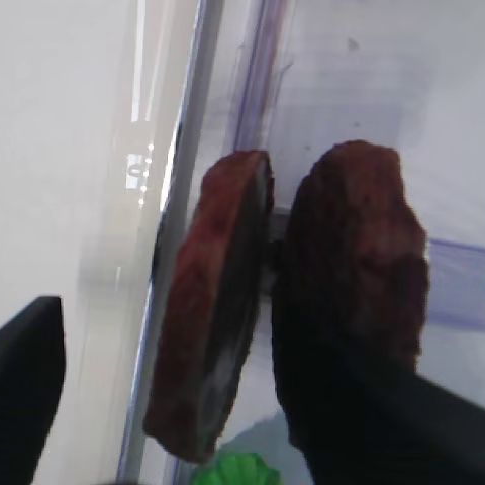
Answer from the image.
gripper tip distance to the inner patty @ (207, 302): 1.5 cm
